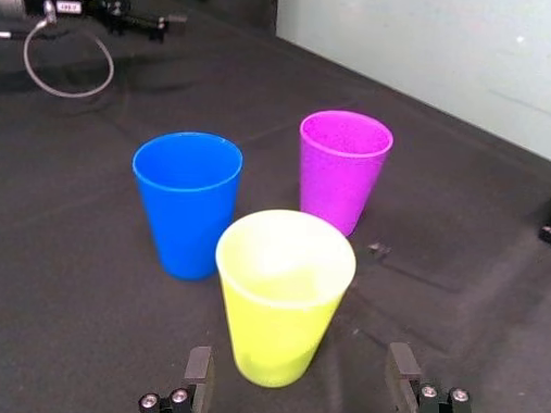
**Question:** Along the viewing direction, how far away is the purple cup seen at (343, 169)?
**Answer:** 11.1 in

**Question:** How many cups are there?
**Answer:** There are three cups.

**Question:** Find the distance between the yellow-green cup seen at (282, 292) and the camera.
**Answer:** 9.3 in

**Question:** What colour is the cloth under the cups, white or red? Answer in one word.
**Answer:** Black

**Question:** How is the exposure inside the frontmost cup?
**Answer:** Very bright, nearly washed out

